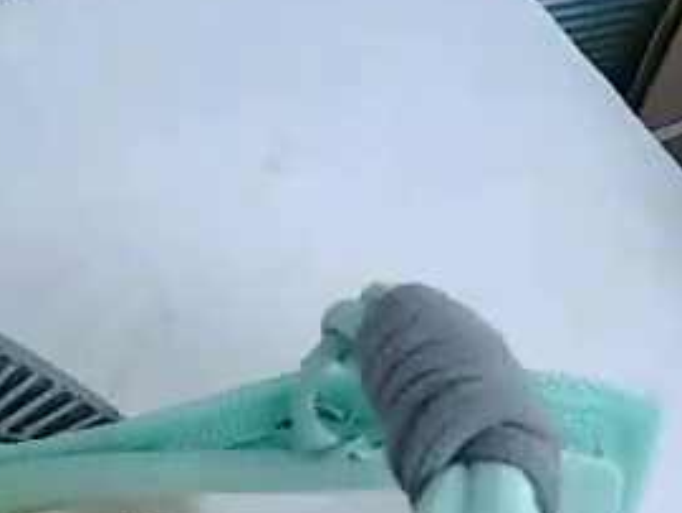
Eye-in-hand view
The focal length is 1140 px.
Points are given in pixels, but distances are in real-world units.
As the crow flies, the point at (655, 372) to the point at (21, 165) is 0.28 metres.
The picture puts the point at (655, 372) at a depth of 0.50 metres.
In camera coordinates, the point at (215, 226) has a depth of 0.49 metres.
The distance of the point at (291, 79) from the point at (488, 231) is about 0.12 metres.
Judging by eye, the point at (488, 231) is 0.53 metres from the camera.
